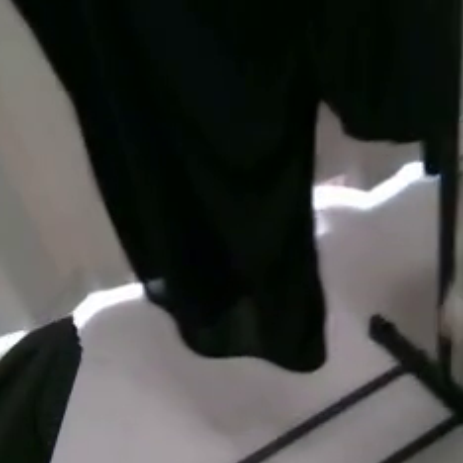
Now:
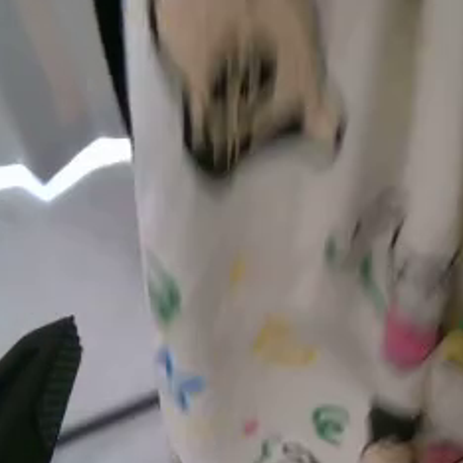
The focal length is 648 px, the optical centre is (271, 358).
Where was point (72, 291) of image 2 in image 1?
[81, 427]
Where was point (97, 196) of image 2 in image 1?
[95, 337]
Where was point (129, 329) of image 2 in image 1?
[139, 454]
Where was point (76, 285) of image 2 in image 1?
[84, 421]
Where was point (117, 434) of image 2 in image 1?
out of view
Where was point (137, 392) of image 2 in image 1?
out of view
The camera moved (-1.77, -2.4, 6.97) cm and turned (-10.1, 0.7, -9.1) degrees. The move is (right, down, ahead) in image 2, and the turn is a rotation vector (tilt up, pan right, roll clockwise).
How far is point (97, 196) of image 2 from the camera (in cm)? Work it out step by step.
Match in image 1: (95, 337)
Lens distortion: small
With the camera's turn undone = (95, 337) rotated by (10.1, -0.7, 9.1) degrees = (97, 192)
Parallax in y = 192 - 196 = -4 px, too small to triangulate
Depth by eye ≈ 111.3 cm
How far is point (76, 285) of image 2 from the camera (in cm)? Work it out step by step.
Match in image 1: (84, 421)
Lens distortion: small
With the camera's turn undone = (84, 421) rotated by (10.1, -0.7, 9.1) degrees = (76, 276)
Parallax in y = 276 - 285 = -9 px, too small to triangulate
Depth by eye ≈ 111.1 cm
